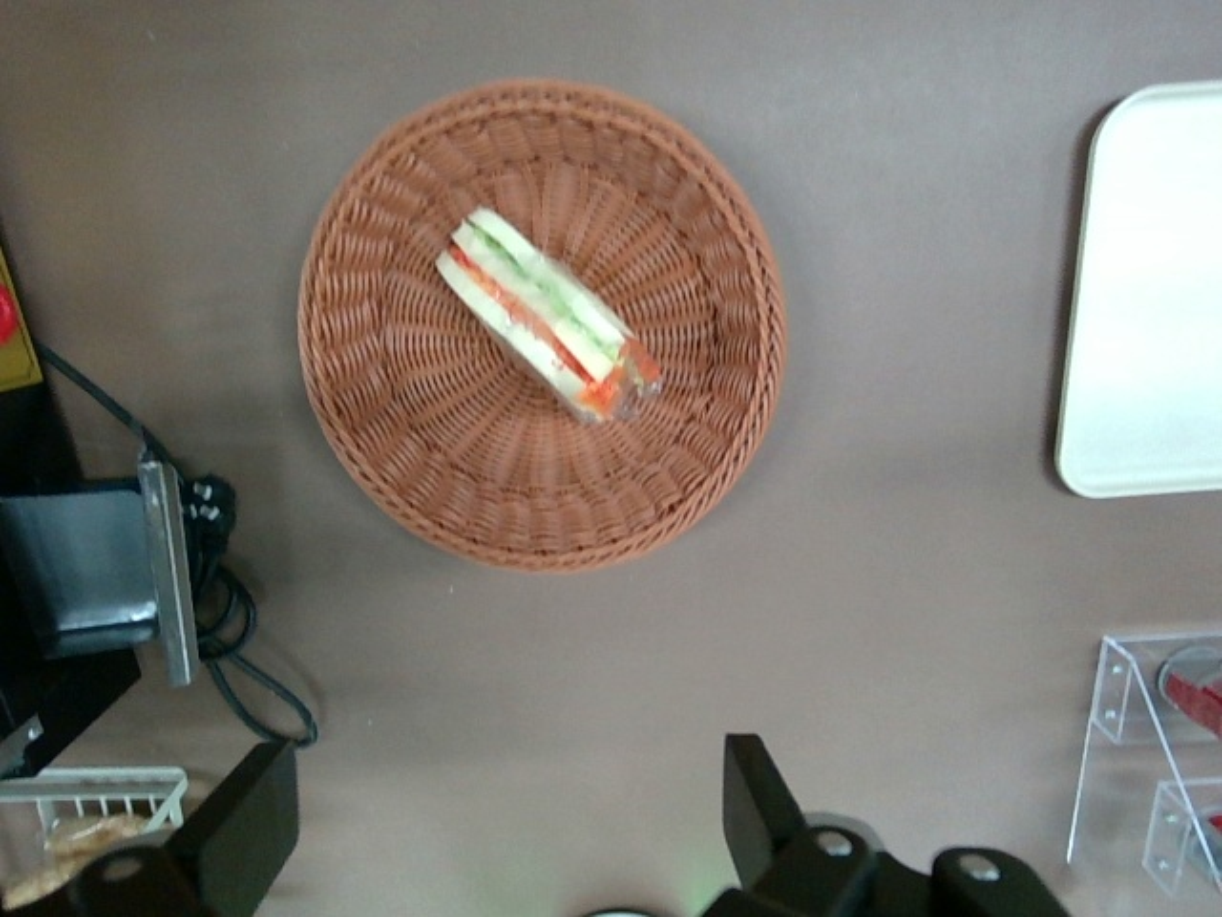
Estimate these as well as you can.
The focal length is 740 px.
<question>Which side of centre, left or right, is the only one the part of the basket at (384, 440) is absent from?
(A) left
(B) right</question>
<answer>(B) right</answer>
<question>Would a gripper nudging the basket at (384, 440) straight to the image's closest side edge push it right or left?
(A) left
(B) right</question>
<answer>(A) left</answer>
